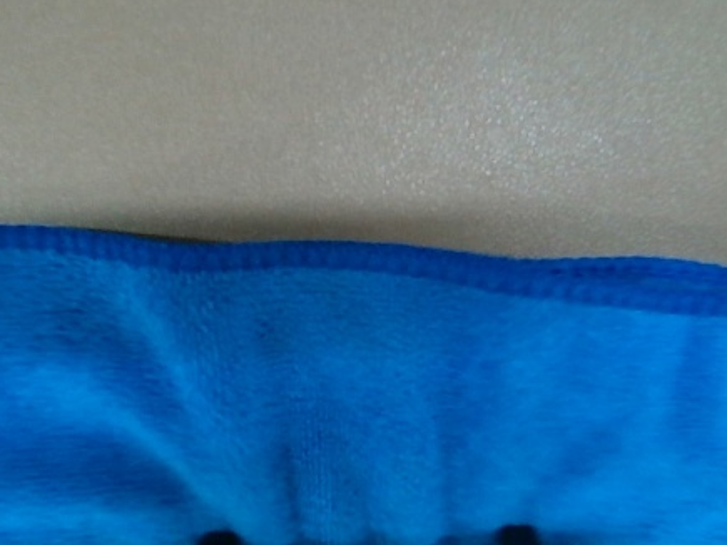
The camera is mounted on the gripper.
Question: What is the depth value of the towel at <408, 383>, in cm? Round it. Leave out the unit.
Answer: 13

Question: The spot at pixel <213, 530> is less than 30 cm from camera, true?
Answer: Yep.

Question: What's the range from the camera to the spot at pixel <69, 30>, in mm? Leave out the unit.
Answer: 135

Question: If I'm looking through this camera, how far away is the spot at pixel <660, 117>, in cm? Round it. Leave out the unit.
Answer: 13

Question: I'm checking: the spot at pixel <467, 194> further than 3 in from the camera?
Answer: Yep.

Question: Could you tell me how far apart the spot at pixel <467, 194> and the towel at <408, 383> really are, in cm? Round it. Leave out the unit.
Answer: 4

